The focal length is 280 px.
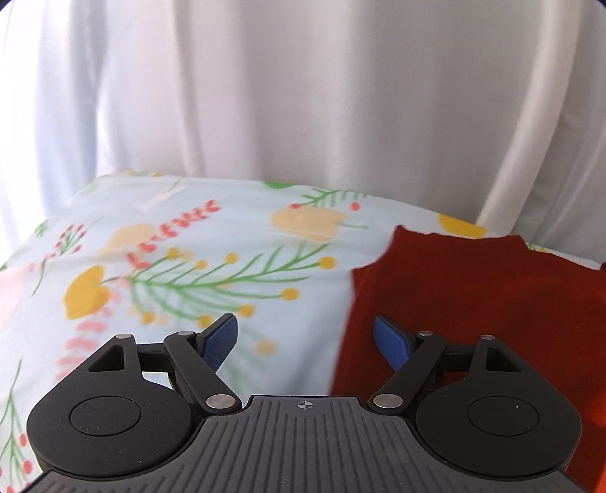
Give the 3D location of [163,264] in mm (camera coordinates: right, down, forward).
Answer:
(-121, 11, 227)

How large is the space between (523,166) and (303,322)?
26.6cm

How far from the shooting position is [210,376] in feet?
0.234

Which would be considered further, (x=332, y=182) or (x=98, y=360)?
(x=332, y=182)

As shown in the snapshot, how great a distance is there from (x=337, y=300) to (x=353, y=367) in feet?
0.193

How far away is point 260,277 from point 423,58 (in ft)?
0.835

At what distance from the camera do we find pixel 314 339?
0.585ft

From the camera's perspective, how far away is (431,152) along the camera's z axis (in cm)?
27.1

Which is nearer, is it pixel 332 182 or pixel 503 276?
pixel 503 276

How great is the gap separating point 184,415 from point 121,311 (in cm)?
17.8

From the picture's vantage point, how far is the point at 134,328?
179mm

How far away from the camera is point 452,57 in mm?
200

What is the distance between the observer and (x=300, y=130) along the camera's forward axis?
12.07 inches

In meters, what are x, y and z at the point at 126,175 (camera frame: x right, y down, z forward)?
(-0.267, -0.117, 0.362)

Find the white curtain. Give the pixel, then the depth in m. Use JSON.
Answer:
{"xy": [303, 95], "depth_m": 0.280}

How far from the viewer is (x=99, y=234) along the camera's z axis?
0.866 feet

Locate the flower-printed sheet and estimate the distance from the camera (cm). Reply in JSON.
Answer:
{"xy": [189, 266], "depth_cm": 22.7}

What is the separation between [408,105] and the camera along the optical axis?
9.65 inches

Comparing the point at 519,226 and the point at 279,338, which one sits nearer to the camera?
the point at 279,338
